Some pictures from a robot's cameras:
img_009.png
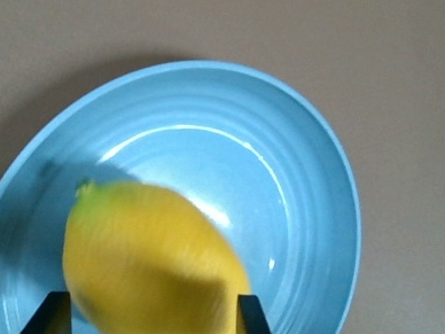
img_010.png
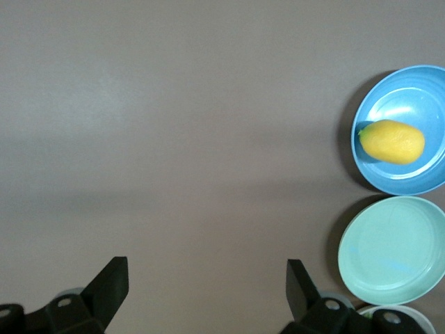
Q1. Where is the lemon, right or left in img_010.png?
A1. Right.

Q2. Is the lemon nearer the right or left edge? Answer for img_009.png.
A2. Left.

